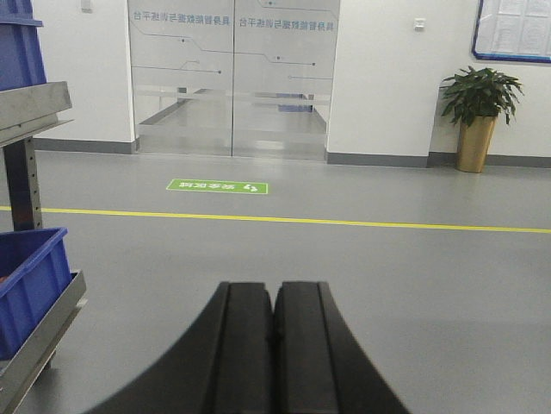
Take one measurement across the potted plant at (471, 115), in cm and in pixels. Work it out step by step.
True span ~ 75.1 cm
Edges: (458, 149), (491, 69)
Span in the image = sqrt((491 - 458)**2 + (149 - 69)**2) = 87 px
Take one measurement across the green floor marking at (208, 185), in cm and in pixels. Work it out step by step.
True span ~ 74.3 cm
Edges: (169, 184), (268, 188)
Span in the image = sqrt((268 - 169)**2 + (188 - 184)**2) = 99 px
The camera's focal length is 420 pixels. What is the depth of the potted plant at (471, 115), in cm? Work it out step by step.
Distance from the camera = focal length * true span / span in the image = 420 * 75.1 / 87 = 362.6 cm
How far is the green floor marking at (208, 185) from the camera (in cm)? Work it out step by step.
Distance from the camera = focal length * true span / span in the image = 420 * 74.3 / 99 = 315.2 cm
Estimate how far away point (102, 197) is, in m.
2.82
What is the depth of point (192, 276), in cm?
191.1
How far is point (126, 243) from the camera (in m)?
2.19
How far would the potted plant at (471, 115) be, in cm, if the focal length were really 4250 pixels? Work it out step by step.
Distance from the camera = focal length * true span / span in the image = 4250 * 75.1 / 87 = 3668.7 cm
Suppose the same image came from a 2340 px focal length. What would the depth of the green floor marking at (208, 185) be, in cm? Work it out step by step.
Distance from the camera = focal length * true span / span in the image = 2340 * 74.3 / 99 = 1756.2 cm
